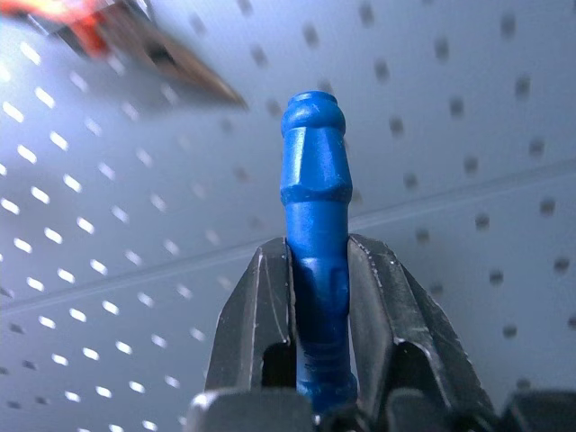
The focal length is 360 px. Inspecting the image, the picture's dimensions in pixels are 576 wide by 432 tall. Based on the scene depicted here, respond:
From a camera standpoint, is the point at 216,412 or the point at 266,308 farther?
the point at 266,308

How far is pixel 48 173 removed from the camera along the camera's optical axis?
17.5 centimetres

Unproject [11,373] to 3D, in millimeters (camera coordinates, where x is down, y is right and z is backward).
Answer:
(84, -151, -191)

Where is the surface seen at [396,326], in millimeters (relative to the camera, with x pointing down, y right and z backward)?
(20, 20, -65)

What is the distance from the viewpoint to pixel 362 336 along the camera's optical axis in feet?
0.250

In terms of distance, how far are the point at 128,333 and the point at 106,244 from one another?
48mm

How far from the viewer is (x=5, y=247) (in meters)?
0.181

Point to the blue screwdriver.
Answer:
(314, 179)

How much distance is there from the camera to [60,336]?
0.185 metres

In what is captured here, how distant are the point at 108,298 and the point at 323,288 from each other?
0.139 m

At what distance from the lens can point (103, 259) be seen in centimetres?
17.8

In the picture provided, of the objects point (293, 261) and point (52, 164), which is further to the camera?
point (52, 164)

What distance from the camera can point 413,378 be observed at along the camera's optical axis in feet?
0.205

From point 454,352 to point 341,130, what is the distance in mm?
63

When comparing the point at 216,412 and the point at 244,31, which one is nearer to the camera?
the point at 216,412

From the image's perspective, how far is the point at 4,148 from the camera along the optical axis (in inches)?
6.83

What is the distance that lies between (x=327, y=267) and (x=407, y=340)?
31 millimetres

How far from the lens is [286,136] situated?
0.099m
